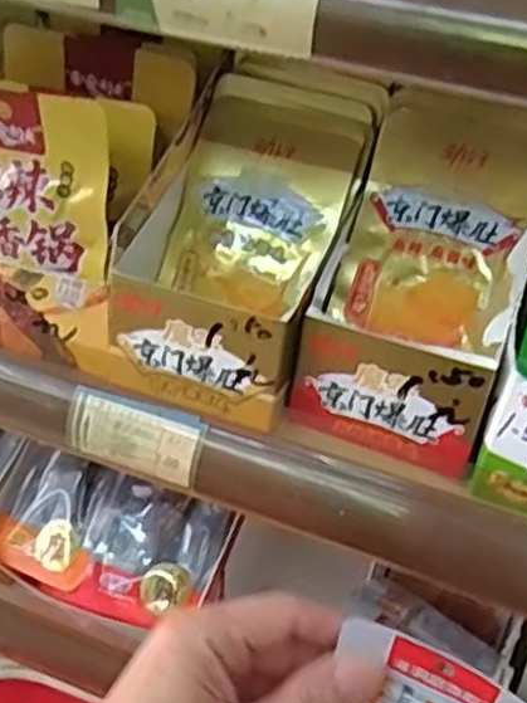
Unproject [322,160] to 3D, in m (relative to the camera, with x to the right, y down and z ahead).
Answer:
(0.028, -0.089, 0.390)

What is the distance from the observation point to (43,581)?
467mm

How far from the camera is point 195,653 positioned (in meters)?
0.294

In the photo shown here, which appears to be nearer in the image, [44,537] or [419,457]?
[419,457]

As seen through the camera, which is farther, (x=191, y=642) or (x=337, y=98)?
(x=337, y=98)

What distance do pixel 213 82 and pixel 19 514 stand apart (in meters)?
0.270

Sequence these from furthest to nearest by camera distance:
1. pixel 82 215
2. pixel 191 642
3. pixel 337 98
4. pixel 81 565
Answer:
pixel 81 565, pixel 337 98, pixel 82 215, pixel 191 642

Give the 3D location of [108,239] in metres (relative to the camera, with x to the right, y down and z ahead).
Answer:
(-0.068, -0.049, 0.361)

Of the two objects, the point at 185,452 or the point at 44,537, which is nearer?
the point at 185,452

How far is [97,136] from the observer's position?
1.115 ft

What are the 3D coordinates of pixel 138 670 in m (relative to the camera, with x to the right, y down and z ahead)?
(-0.046, 0.118, 0.302)

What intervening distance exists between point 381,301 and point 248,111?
11.4 cm

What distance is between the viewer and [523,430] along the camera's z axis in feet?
1.089

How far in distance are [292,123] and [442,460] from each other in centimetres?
17.3

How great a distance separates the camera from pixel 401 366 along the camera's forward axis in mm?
344

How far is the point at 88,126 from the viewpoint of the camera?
33.8cm

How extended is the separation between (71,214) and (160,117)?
64 mm

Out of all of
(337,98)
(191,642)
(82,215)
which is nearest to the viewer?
(191,642)

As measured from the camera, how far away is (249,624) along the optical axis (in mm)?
311

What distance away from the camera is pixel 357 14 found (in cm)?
25.9

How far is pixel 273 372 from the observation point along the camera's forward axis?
1.167 feet

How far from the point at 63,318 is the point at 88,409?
44 mm

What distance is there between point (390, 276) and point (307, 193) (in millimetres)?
55
